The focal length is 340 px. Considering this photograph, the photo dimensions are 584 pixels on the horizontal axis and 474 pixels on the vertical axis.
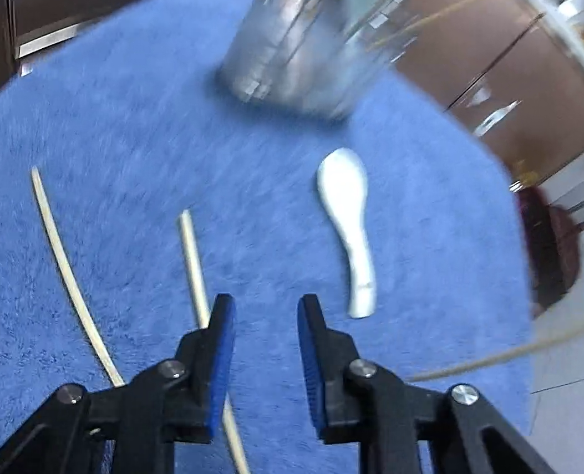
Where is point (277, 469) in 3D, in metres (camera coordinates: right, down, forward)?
(-0.006, 0.142, 0.173)

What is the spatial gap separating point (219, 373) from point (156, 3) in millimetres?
396

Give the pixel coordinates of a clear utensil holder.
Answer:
[301,63]

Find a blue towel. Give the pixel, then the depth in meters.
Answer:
[106, 151], 0.207 meters

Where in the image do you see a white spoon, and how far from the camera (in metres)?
(345, 219), 0.271 metres

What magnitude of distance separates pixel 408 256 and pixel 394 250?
0.71 inches

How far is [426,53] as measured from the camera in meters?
1.01

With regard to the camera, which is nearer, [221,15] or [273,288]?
[273,288]

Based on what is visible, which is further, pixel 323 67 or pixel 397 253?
pixel 397 253

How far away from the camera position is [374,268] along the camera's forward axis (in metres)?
0.27

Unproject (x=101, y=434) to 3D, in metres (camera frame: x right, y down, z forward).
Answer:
(-0.044, 0.049, 0.062)

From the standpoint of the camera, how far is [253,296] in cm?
21.6

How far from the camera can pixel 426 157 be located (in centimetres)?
39.3

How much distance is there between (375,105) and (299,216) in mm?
218

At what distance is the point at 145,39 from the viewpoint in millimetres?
267

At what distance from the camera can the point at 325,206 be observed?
10.91 inches

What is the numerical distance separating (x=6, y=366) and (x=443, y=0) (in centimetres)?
130.4

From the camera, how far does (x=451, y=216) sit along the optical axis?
0.36 metres

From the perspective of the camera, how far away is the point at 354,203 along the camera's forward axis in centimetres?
28.2

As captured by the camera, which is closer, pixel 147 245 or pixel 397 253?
pixel 147 245
